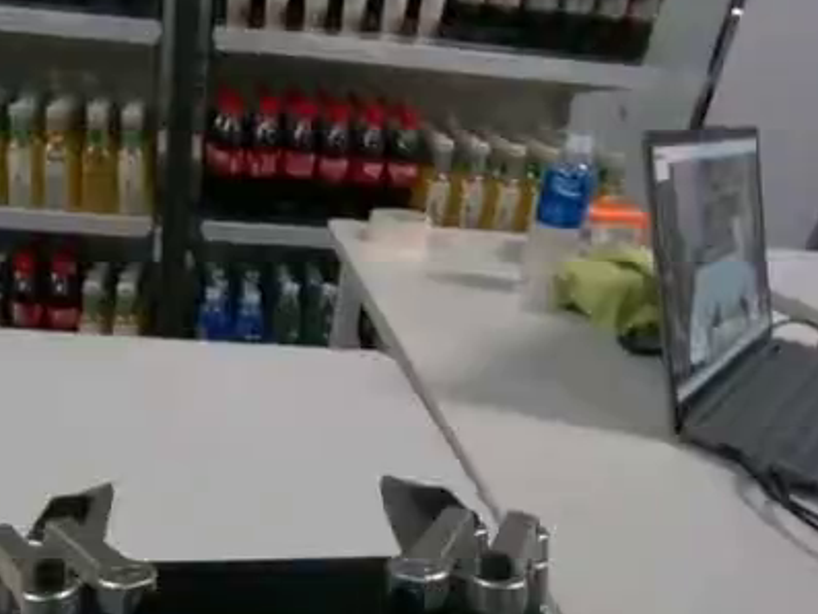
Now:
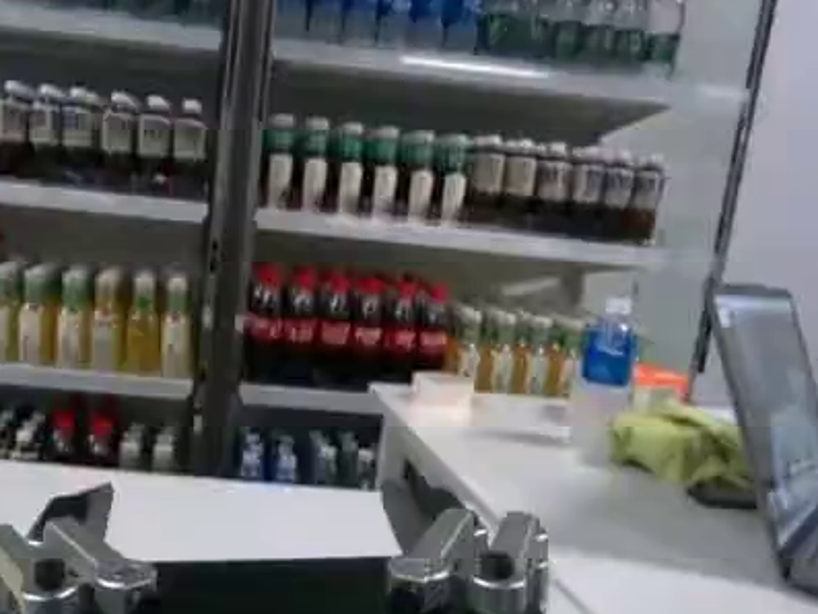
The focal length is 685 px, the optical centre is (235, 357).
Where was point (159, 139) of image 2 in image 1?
out of view
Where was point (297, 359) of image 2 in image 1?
[260, 193]
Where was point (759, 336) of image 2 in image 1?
[703, 186]
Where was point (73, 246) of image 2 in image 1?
[19, 70]
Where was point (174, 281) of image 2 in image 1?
[128, 111]
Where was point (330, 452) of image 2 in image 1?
[294, 288]
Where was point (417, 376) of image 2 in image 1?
[376, 213]
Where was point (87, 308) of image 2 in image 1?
[37, 142]
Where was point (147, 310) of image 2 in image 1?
[101, 143]
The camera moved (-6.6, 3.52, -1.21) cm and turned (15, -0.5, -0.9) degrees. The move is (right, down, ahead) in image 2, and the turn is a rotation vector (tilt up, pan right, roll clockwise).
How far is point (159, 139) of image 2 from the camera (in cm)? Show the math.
Same point in image 1: out of view, so can't triangulate
Depth ≈ 140.0 cm
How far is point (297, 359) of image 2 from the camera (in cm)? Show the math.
Same point in image 1: (260, 193)
Lens distortion: small
Corrected for the turn = (260, 193) rotated by (-15, 0.5, 0.9) degrees = (266, 376)
Disparity in x = 266 − 297 = -31 px
Pixels from centre = 266 − 235 = 31 px
Depth = (focal length × move right − pixels from centre × move ahead) ÷ disparity = (685 × (-6.6) − 31 × (-1.21)) ÷ (-31) = (-4521 − (-37.51)) ÷ (-31) = -4483.49 ÷ (-31) = 144.6 cm
